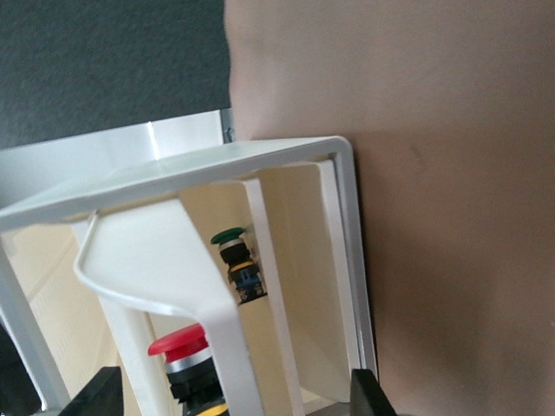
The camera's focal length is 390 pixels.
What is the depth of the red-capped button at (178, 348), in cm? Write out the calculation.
Actual size ≈ 1.3 cm
Opposite edges: (172, 333), (182, 358)
Apparent size = √((182 - 172)² + (358 - 333)²) = 27 px
Depth = focal length · actual size / apparent size = 390 · 1.3 / 27 = 18.8 cm
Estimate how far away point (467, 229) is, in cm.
22.4
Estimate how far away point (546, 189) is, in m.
0.172
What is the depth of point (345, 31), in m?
0.296
